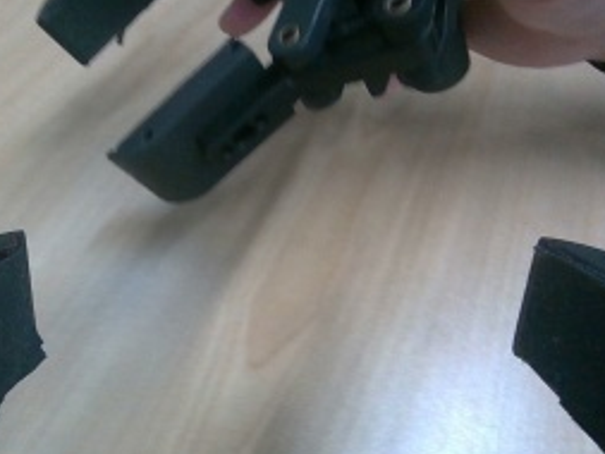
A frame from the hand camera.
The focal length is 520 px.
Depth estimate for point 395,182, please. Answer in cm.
roughly 23.7 centimetres
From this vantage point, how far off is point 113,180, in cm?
roughly 21.2 centimetres
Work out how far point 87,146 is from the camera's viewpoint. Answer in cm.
roughly 22.1 centimetres
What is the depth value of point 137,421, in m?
roughly 0.155 metres
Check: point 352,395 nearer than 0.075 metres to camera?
no
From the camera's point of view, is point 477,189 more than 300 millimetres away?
no
